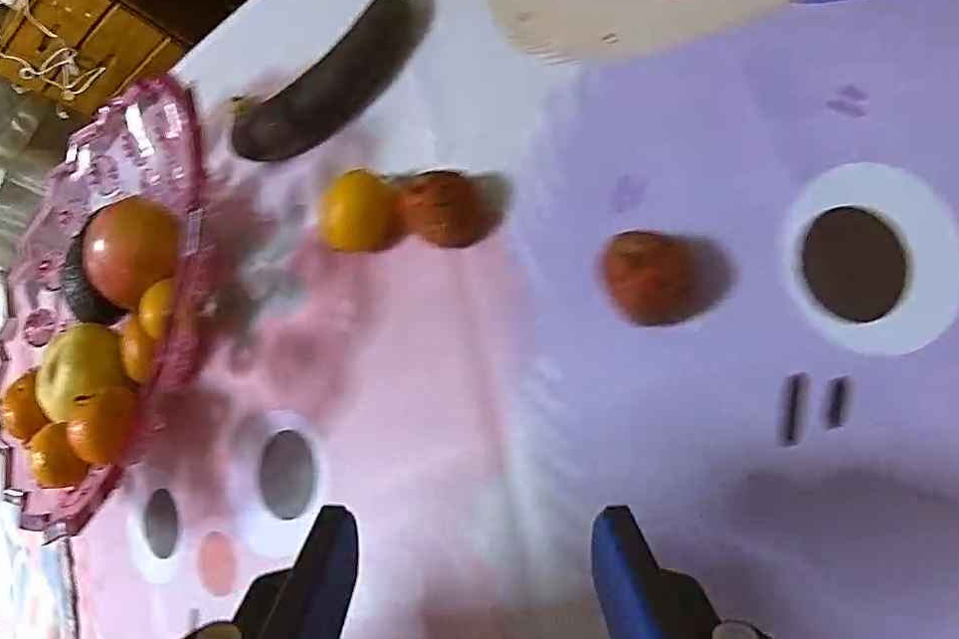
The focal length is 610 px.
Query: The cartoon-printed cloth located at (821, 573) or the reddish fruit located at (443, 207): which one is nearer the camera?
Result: The cartoon-printed cloth
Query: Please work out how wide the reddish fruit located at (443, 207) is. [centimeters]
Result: Around 3.2 cm
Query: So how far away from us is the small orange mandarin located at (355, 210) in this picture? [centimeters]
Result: Around 24.7 cm
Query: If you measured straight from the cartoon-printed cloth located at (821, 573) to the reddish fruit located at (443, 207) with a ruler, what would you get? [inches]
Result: Around 7.3 in
